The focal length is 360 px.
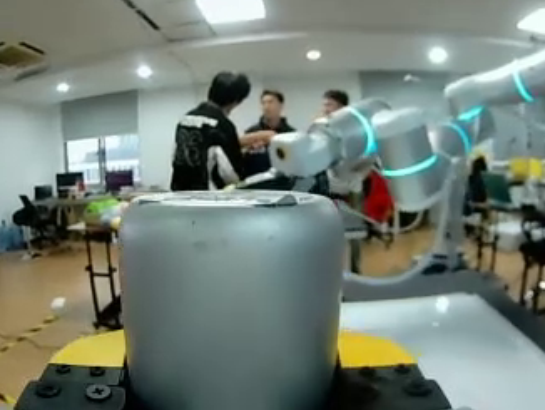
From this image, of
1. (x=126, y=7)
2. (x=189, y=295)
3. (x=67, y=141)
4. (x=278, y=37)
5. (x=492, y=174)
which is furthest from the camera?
(x=67, y=141)

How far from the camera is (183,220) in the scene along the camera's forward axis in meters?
0.066

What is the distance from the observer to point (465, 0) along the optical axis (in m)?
2.793

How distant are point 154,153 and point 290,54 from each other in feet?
7.757

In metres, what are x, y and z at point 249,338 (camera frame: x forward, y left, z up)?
(0.067, 0.004, -0.027)

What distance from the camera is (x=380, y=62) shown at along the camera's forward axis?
4665mm

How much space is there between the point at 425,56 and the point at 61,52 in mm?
4817

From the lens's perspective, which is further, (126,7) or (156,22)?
(156,22)

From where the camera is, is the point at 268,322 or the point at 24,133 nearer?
the point at 268,322

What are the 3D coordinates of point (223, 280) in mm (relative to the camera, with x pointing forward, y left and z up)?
(65, 9, -14)

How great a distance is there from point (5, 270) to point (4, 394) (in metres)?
2.741

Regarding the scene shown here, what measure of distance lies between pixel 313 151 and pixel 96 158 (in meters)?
5.154

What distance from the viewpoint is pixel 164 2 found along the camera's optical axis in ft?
9.000

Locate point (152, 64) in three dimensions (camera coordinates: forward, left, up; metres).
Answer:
(4.102, 1.513, 1.797)

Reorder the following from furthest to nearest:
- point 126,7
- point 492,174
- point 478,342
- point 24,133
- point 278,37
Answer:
point 24,133 > point 278,37 > point 126,7 > point 492,174 > point 478,342

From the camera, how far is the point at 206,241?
6.5 cm

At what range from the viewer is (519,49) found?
12.146ft

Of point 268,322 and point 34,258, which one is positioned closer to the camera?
point 268,322

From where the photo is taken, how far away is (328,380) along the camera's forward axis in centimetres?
7.8

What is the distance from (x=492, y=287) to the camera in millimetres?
704

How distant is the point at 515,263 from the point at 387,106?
3.031 m

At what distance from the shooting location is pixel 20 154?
431.5 centimetres

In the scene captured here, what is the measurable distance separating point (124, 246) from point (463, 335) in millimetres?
609
